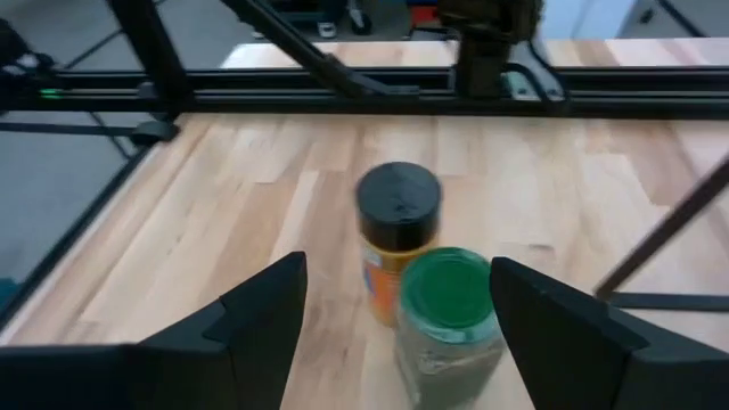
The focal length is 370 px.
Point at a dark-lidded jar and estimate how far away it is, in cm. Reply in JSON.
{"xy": [399, 229], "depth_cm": 17.6}
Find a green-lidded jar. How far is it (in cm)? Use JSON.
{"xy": [450, 308], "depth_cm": 14.5}
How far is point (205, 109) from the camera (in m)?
0.456
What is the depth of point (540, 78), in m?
0.391
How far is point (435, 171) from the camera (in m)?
0.353
